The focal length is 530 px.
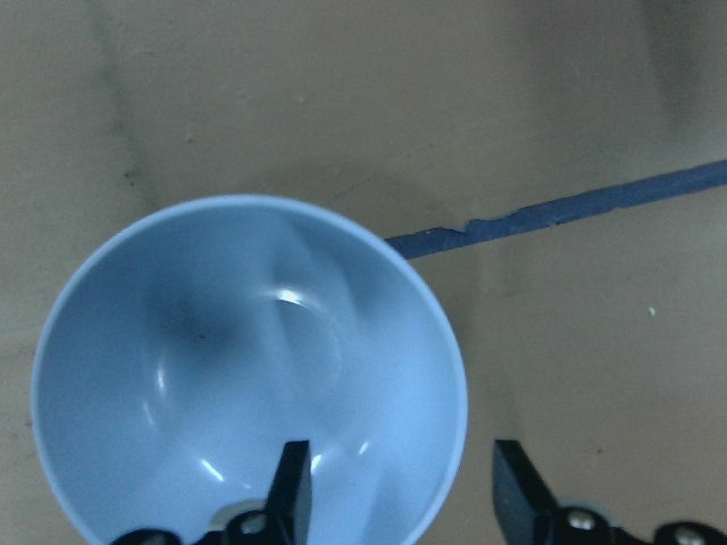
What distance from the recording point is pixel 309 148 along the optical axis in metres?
0.205

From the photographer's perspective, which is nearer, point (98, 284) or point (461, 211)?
point (98, 284)

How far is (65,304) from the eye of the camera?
0.156 metres

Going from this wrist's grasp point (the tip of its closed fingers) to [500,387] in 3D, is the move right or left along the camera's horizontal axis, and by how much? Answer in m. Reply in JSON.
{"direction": "right", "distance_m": 0.044}

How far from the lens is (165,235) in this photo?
168 mm

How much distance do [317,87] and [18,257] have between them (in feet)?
0.445

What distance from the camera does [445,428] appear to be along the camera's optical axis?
0.176 meters

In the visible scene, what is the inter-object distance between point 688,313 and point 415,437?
13.1 centimetres

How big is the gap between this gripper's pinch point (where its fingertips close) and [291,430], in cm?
7.1

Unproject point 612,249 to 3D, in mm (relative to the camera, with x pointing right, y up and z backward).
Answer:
(101, 9, -217)

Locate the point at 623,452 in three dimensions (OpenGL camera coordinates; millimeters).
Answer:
(113, -80, -232)

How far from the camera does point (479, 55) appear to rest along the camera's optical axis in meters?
0.203

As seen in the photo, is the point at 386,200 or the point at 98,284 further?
the point at 386,200

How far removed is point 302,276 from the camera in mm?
203

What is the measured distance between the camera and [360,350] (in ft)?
0.692

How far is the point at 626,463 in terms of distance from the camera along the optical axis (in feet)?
0.764

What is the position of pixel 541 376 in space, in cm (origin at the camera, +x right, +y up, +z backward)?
(7.4, -4.5, -22.4)

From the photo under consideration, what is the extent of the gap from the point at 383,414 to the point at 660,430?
126 mm

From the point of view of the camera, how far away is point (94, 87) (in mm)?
199

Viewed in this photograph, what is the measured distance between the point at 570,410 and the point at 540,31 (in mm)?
157

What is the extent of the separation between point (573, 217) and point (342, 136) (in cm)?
9.9

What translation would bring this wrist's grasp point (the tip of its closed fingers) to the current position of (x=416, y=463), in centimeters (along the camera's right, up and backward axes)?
(0.5, -1.0, -2.5)

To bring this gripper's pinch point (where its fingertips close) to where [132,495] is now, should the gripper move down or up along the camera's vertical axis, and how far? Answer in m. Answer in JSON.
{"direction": "down", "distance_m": 0.020}

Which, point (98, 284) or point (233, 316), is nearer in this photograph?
point (98, 284)

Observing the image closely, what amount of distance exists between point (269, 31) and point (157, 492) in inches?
6.93
